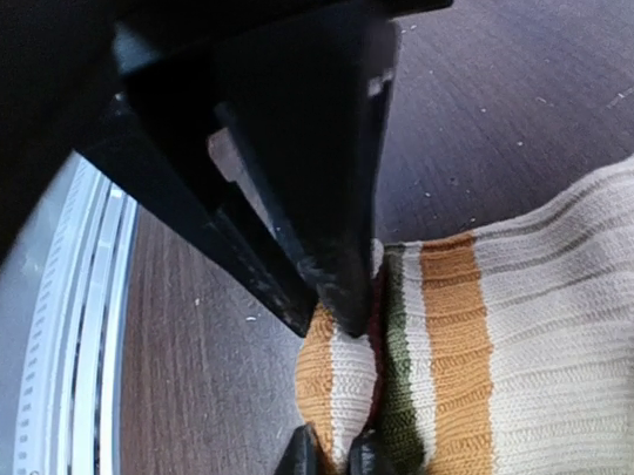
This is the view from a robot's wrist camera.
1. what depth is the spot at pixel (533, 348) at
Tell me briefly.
Approximately 8.3 centimeters.
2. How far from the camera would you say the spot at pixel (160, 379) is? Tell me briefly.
About 15.3 centimeters from the camera.
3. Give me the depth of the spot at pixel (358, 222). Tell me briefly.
Estimated at 7.0 centimeters.
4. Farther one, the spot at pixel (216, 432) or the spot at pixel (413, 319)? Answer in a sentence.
That's the spot at pixel (216, 432).
